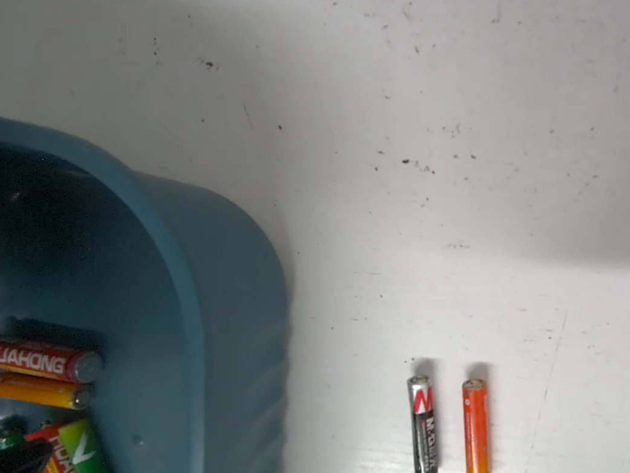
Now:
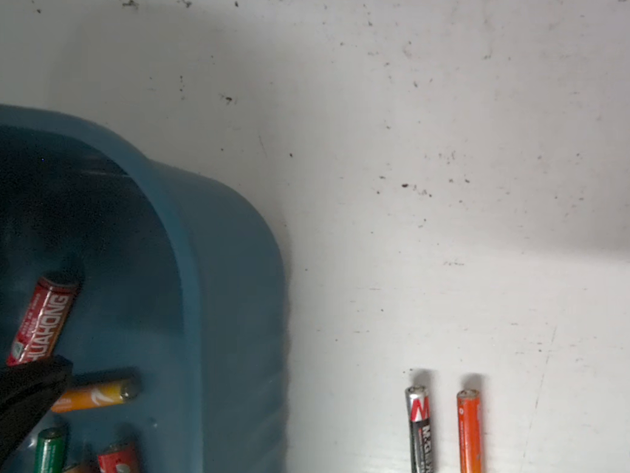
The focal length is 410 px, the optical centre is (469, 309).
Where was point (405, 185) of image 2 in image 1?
[406, 160]
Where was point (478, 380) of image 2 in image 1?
[484, 369]
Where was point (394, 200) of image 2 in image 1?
[394, 177]
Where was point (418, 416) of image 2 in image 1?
[421, 408]
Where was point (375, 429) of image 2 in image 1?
[375, 422]
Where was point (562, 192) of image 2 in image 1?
[575, 169]
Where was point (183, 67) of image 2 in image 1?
[157, 28]
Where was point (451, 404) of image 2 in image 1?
[456, 395]
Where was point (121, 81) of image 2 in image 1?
[87, 43]
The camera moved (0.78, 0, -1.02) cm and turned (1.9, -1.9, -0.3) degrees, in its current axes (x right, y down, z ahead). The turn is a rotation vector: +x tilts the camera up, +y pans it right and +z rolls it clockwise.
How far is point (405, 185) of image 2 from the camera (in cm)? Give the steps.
Same point in image 1: (406, 160)
Lens distortion: small, but non-square pixels can throw off triangulation
Depth ≈ 17.2 cm
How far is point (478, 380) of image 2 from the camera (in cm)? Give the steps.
Same point in image 1: (484, 369)
Lens distortion: small
Corrected for the turn = (484, 369) rotated by (-1.9, 1.9, 0.3) degrees = (497, 383)
Parallax in x = 497 − 478 = 19 px
Pixels from centre = 497 − 469 = 28 px
Depth = (focal length × move right − pixels from centre × move ahead) / parallax = (410 × 0.78 − 28 × (-1.02)) / 19 = (319.8 − (-28.56)) / 19 = 348.36 / 19 = 18.3 cm
